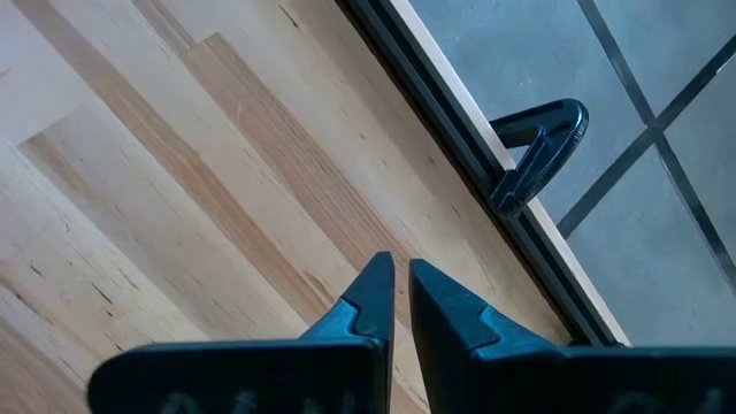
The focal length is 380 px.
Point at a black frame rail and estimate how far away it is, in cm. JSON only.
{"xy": [380, 23], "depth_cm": 22.8}
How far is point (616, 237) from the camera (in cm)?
150.5
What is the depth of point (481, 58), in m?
1.269
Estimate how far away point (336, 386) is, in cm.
3.6
